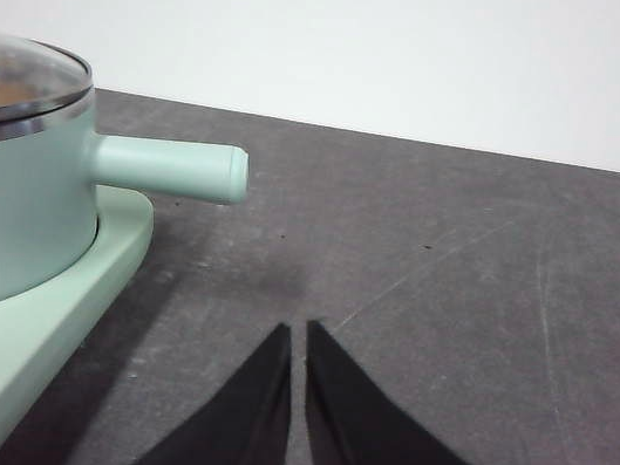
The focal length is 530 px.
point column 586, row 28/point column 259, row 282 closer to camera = point column 259, row 282
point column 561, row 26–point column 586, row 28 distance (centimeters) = 3
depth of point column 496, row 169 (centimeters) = 66
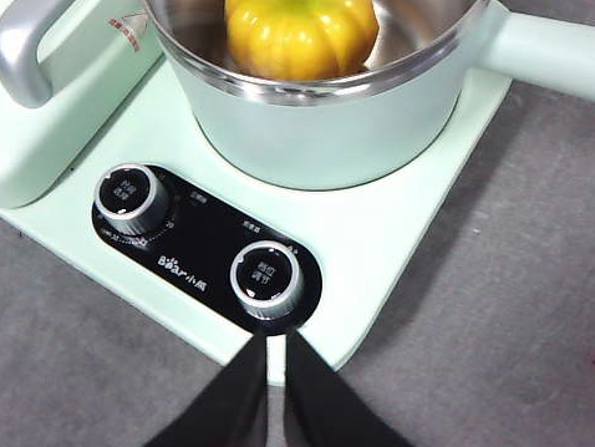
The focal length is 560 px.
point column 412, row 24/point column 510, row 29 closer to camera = point column 510, row 29
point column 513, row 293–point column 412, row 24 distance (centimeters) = 16
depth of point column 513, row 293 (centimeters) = 32
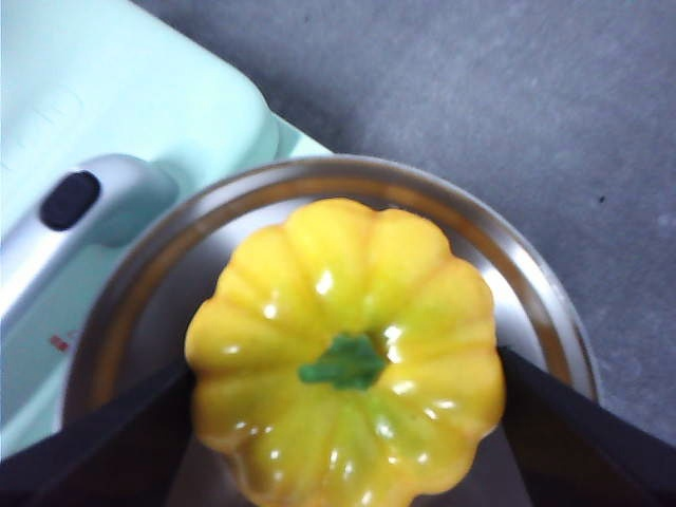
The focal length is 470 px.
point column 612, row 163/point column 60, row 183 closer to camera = point column 60, row 183
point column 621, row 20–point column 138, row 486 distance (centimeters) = 38
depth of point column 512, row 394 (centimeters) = 11
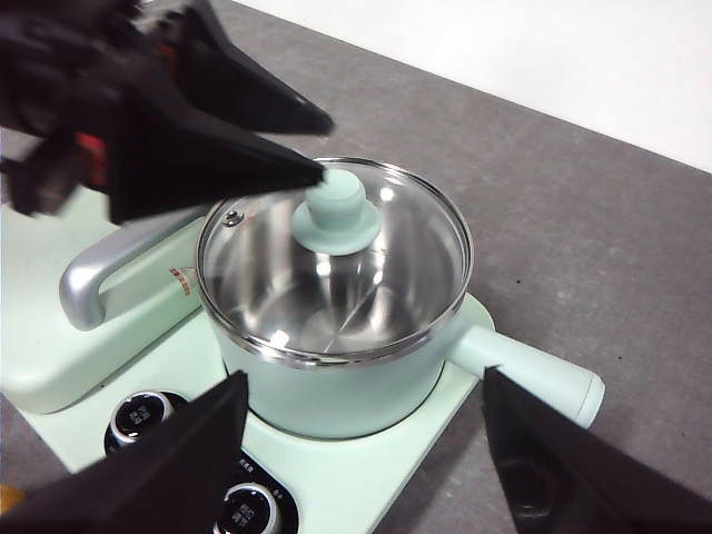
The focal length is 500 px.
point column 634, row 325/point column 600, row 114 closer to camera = point column 634, row 325
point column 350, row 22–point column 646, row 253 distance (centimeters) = 54
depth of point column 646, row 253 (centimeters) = 49
